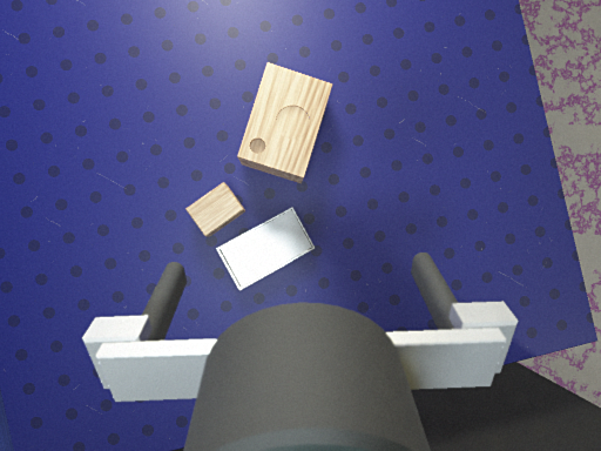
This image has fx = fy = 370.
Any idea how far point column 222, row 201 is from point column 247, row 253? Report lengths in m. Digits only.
0.082
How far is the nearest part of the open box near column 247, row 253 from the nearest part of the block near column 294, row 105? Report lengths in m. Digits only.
0.036
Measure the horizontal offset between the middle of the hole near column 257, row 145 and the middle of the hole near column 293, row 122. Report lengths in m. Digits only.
0.053
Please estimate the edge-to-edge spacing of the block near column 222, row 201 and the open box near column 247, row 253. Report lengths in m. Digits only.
0.020
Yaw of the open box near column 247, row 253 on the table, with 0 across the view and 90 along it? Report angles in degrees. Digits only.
29
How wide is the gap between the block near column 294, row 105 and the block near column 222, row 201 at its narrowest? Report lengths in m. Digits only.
0.035
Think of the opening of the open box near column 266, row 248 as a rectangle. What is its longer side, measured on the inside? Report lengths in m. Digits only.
0.110
